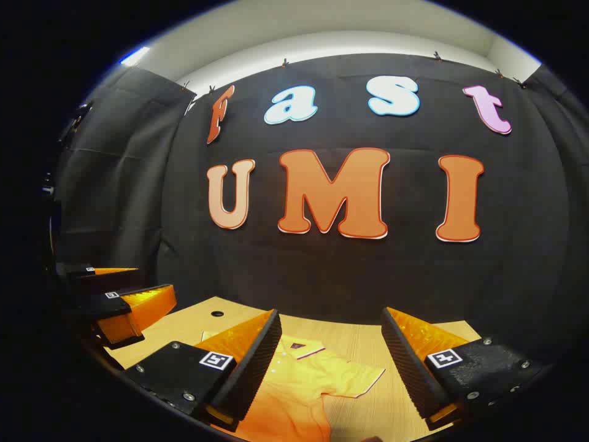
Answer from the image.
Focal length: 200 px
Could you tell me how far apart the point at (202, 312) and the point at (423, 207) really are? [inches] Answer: 33.2 inches
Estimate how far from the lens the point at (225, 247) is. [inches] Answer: Approximately 30.1 inches.
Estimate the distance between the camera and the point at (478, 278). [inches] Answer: Estimated at 15.8 inches.
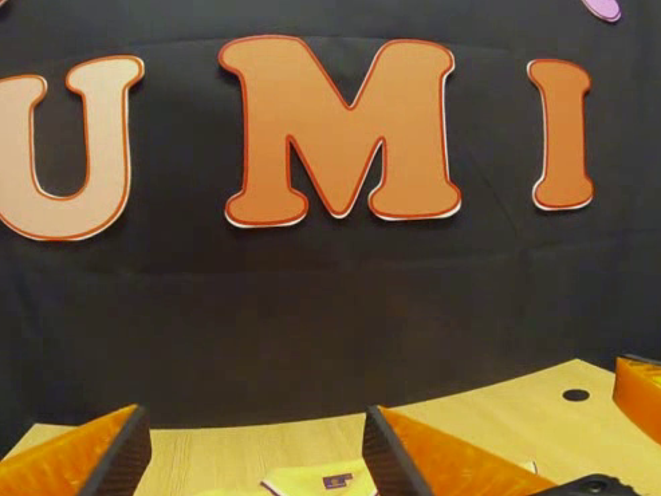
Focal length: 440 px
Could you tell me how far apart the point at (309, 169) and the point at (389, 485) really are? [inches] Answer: 23.0 inches
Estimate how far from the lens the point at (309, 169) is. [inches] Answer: Approximately 25.8 inches.
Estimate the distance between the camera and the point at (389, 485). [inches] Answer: Estimated at 4.7 inches.
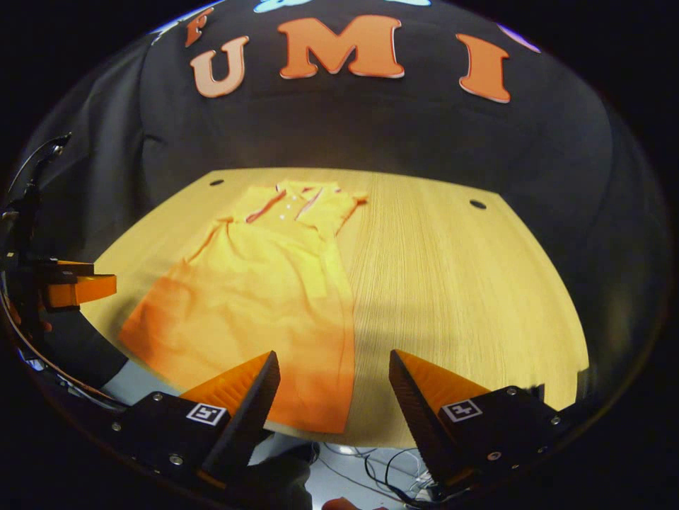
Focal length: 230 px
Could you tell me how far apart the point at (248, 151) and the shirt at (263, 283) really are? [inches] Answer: 25.9 inches
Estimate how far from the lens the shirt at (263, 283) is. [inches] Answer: Approximately 10.5 inches.
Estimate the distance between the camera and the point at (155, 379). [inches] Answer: Estimated at 5.8 inches.
